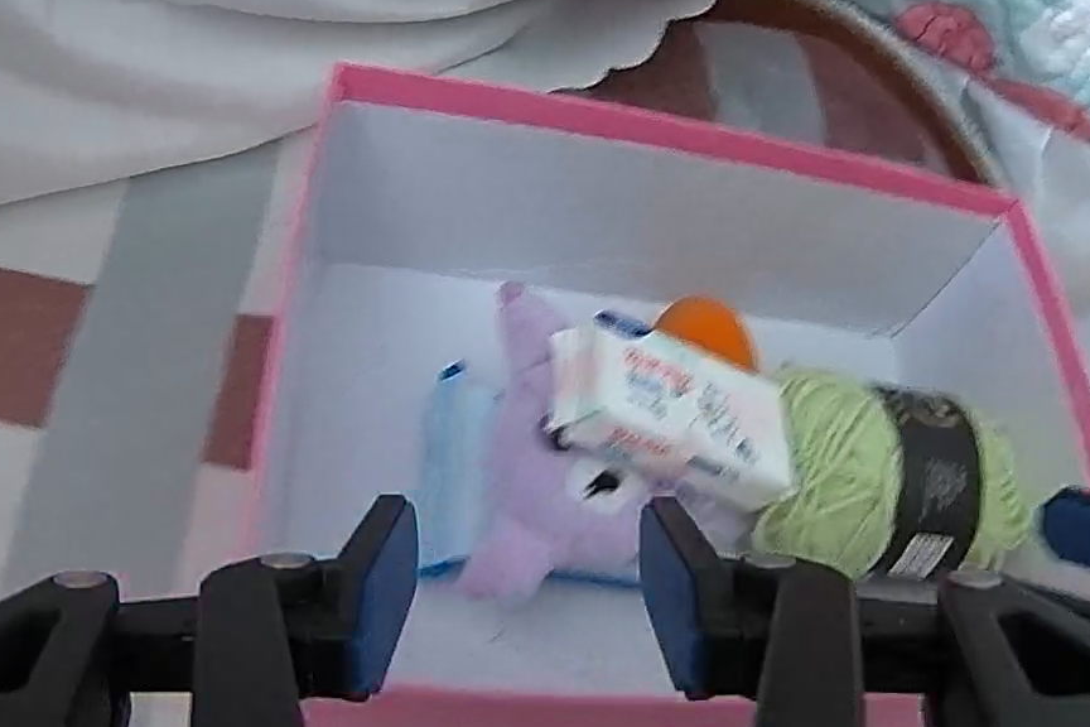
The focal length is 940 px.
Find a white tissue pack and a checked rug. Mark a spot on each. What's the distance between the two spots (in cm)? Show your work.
White tissue pack: pixel (673, 412), depth ≈ 29.7 cm
Checked rug: pixel (10, 405), depth ≈ 32.3 cm
Difference across the image ≈ 24.5 cm
Depth difference = 32.3 - 29.7 = 2.6 cm
Total distance = √(difference across the image² + depth difference²) = √(24.5² + 2.6²) = 24.6 cm
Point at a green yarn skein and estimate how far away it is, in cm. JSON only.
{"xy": [881, 468], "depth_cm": 31.2}
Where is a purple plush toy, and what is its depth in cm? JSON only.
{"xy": [527, 531], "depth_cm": 29.5}
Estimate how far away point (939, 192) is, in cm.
35.5
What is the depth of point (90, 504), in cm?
31.0
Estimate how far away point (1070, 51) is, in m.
0.32
